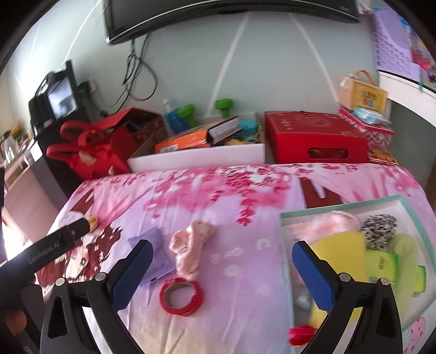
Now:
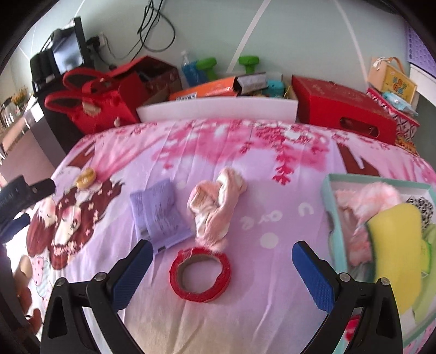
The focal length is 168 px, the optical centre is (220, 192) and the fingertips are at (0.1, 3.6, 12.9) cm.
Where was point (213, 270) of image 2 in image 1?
[189, 293]
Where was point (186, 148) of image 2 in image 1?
[169, 199]
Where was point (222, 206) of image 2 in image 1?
[190, 249]
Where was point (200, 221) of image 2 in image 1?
[178, 259]
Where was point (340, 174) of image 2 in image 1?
[294, 210]
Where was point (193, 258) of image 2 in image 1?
[175, 285]
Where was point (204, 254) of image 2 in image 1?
[183, 282]
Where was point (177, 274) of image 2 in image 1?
[165, 296]
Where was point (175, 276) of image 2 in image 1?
[163, 297]
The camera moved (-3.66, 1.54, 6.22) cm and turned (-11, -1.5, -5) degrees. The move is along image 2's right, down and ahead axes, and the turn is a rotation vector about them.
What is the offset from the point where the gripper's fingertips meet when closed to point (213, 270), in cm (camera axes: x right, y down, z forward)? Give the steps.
Same point in image 1: (189, 293)
Lens distortion: too large to triangulate
Depth by eye ≈ 14.7 cm
Right of the camera ≈ -0.7 cm
Down from the camera ≈ 7.4 cm
Offset = (right, down, depth) − fingertips = (-0.7, 7.4, 14.7) − (0.1, 3.6, 12.9) = (-0.8, 3.8, 1.8) cm
Is that point where the fingertips would close? no
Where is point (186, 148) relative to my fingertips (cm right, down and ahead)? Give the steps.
Same point in image 1: (169, 199)
Lens distortion: too large to triangulate
Depth by eye ≈ 26.9 cm
Right of the camera ≈ -5.7 cm
Down from the camera ≈ -7.3 cm
Offset = (right, down, depth) − fingertips = (-5.7, -7.3, 26.9) − (0.1, 3.6, 12.9) = (-5.8, -10.9, 14.0) cm
Is that point where the fingertips would close? no
